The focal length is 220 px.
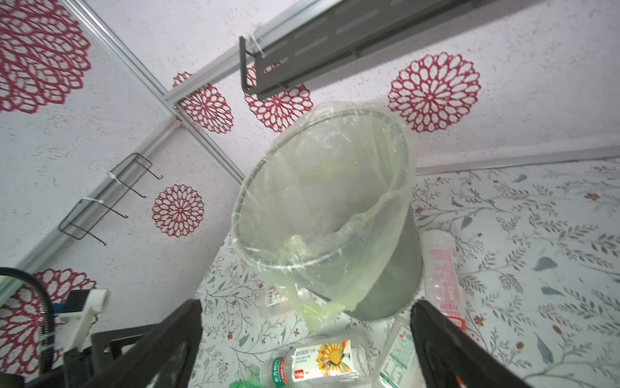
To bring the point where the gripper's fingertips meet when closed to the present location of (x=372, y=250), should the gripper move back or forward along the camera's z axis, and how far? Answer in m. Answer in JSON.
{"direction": "forward", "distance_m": 0.123}

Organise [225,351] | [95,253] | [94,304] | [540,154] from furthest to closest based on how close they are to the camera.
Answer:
[95,253] > [225,351] > [540,154] > [94,304]

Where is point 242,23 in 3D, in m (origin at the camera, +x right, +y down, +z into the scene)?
(-0.141, -0.335, 0.469)

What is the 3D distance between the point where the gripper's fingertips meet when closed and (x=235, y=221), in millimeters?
246

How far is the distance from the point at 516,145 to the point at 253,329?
0.713 m

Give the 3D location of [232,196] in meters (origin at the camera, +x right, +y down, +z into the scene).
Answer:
(-0.321, 0.029, 0.928)

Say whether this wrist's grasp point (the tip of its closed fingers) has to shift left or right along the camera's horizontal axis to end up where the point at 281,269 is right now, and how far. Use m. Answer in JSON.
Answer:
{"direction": "left", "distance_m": 0.026}

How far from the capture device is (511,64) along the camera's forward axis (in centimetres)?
37.6

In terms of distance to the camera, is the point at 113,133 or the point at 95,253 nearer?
the point at 95,253

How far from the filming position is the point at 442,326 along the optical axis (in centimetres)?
7.5

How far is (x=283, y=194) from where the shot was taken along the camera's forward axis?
1.375 ft

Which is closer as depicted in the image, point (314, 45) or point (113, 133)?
point (314, 45)

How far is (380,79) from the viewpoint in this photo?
46.8cm

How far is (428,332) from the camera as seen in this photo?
82 mm

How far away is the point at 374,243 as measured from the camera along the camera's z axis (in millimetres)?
214

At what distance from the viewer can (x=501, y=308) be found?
1.089 feet

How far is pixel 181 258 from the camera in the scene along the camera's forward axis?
0.750 metres

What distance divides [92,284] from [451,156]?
3.199 ft

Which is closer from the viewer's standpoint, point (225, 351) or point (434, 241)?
point (434, 241)

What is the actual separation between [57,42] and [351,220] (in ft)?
2.718

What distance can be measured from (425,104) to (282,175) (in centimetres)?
34.6

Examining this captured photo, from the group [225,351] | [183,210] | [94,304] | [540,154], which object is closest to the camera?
[94,304]

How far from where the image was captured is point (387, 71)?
45.3 cm

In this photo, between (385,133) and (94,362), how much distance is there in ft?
1.512

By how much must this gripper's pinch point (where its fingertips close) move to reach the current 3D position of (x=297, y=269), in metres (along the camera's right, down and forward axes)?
(-0.009, 0.022, 0.116)

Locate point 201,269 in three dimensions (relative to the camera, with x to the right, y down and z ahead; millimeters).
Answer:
(-394, 279, 799)

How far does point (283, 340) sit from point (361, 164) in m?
0.388
